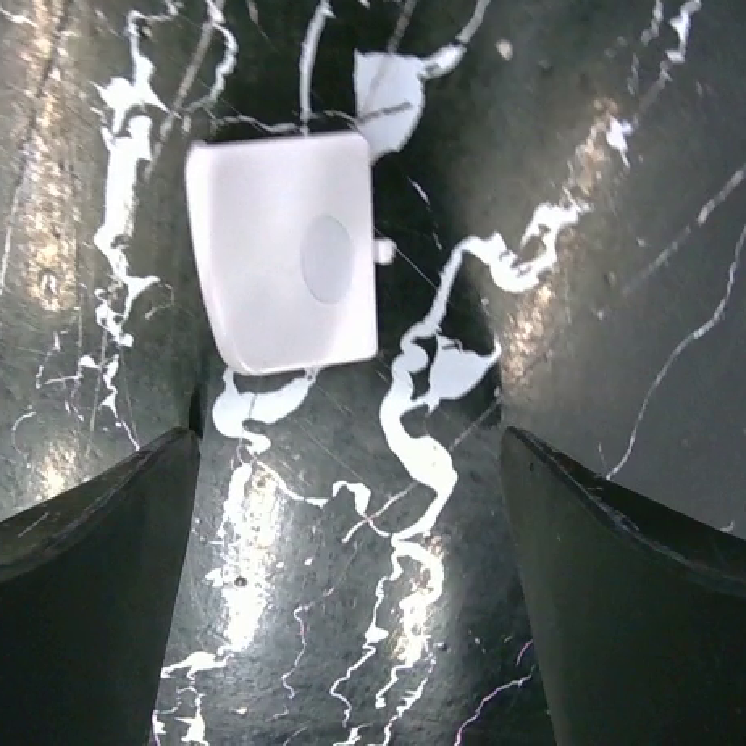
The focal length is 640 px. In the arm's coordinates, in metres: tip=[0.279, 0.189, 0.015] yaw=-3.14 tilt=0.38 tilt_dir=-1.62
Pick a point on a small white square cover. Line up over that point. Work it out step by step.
Small white square cover: at (278, 205)
Spot straight below the gripper: (350, 428)
Gap right in the image ≈ -0.013 m
Gap up in the image ≈ 0.057 m
Image right, in the arm's axes = (cos(yaw), sin(yaw)) = (cos(-3.14), sin(-3.14)) = (-1.000, -0.002)
Image up, in the arm's axes = (-sin(yaw), cos(yaw)) = (0.002, -1.000)
Move = gap right * image right + gap up * image up = -0.013 * (-1.000, -0.002) + 0.057 * (0.002, -1.000) = (0.013, -0.057) m
Target = tip + move = (0.279, 0.189) + (0.013, -0.057) = (0.292, 0.132) m
Length of the move = sqrt(0.013^2 + (-0.057)^2) = 0.058 m
Lined up to begin with (within 0.02 m)? 0.058 >= 0.02, so no
